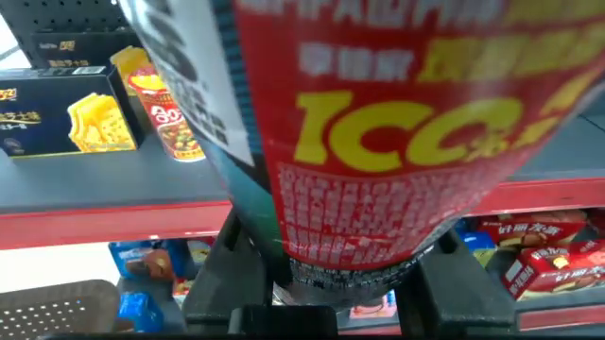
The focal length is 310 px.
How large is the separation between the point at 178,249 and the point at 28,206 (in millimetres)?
350

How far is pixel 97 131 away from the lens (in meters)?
0.378

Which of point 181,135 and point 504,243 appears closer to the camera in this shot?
point 181,135

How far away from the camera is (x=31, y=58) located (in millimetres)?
483

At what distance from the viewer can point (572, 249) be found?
2.212 ft

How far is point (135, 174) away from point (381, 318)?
0.544 m

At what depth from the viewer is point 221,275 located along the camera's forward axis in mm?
78

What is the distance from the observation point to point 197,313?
6.9 cm

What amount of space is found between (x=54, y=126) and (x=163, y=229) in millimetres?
181

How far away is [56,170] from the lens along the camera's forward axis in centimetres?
37.3

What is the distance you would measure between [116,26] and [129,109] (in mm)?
169

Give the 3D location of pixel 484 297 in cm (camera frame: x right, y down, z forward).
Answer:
(4.0, 2.8, 7.0)

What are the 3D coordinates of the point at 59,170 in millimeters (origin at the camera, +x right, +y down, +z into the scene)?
(-291, -1, 373)

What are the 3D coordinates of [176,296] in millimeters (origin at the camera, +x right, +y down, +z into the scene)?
(-250, 245, 617)

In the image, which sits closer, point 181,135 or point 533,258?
point 181,135

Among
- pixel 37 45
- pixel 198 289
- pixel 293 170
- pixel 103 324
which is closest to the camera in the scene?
pixel 293 170

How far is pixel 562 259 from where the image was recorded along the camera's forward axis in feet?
2.121

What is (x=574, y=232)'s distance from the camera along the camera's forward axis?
686mm

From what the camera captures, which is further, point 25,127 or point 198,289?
point 25,127

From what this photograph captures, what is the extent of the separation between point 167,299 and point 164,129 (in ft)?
1.472

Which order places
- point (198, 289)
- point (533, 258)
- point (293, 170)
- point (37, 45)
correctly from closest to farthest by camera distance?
point (293, 170) < point (198, 289) < point (37, 45) < point (533, 258)

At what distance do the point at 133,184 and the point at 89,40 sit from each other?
25.2 cm

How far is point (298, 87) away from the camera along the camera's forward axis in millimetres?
33
